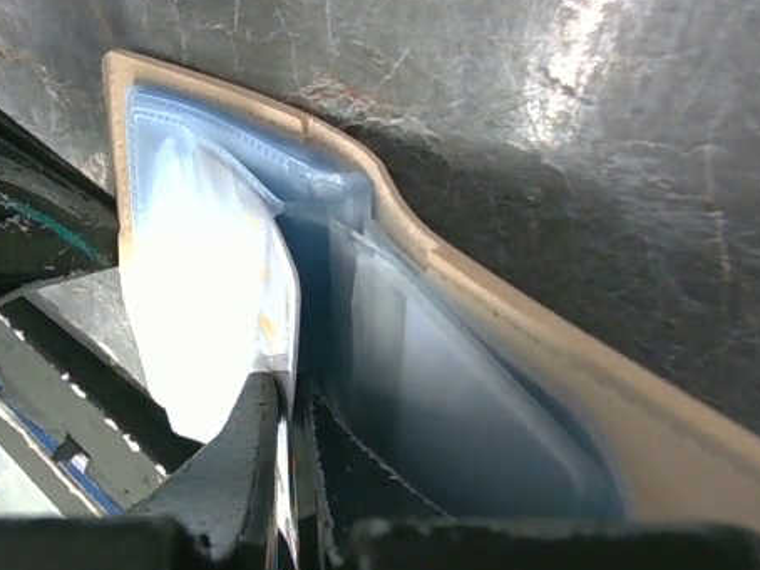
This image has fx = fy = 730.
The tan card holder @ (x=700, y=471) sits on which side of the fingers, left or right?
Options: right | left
right
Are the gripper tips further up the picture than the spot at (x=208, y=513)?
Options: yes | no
yes
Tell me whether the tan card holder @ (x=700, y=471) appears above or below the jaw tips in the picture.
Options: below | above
below
